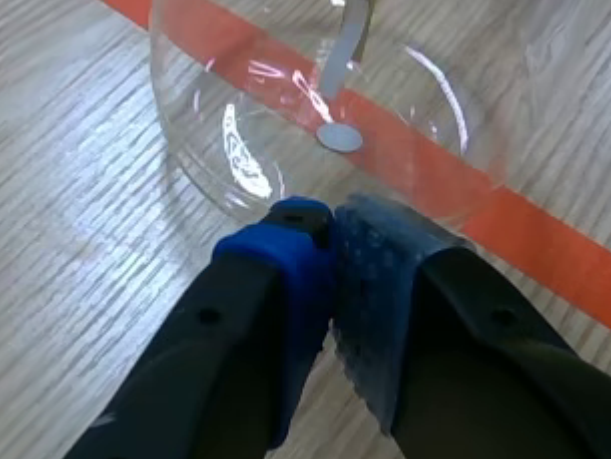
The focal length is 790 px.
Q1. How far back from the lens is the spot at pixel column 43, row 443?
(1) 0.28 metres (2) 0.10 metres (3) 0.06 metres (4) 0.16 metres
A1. (4) 0.16 metres

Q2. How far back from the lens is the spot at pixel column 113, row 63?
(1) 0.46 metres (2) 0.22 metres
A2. (2) 0.22 metres

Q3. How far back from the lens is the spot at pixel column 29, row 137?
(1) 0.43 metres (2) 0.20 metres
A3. (2) 0.20 metres

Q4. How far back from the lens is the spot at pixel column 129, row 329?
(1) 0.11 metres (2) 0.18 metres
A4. (2) 0.18 metres

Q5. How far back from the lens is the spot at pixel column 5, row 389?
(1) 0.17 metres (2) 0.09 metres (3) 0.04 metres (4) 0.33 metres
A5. (1) 0.17 metres

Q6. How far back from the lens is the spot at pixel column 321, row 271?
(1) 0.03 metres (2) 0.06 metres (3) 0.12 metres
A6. (3) 0.12 metres

